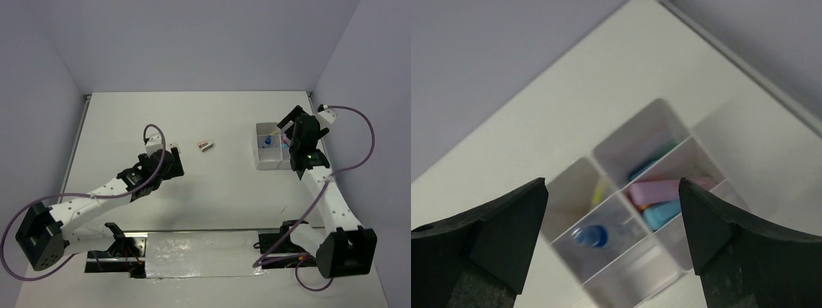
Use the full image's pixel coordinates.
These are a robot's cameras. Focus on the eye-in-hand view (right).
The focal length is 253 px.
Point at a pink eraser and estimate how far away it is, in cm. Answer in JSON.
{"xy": [658, 192], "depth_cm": 25.3}
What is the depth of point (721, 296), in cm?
8.7
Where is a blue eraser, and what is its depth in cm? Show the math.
Location: (665, 214)
Edges: (657, 203), (669, 221)
Span in the image = sqrt((669 - 657)**2 + (221 - 203)**2) = 22 px
Physical span ~ 2.1 cm
Depth = focal length * physical span / span in the image = 253 * 2.1 / 22 = 24.2 cm
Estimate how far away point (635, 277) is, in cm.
33.1
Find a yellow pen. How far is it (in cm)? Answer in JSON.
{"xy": [600, 190], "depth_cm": 26.5}
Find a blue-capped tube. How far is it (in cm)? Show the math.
Location: (591, 235)
Edges: (606, 225), (607, 248)
Span in the image = sqrt((607 - 606)**2 + (248 - 225)**2) = 23 px
Physical span ~ 2.4 cm
Depth = focal length * physical span / span in the image = 253 * 2.4 / 23 = 26.4 cm
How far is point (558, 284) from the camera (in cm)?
36.8
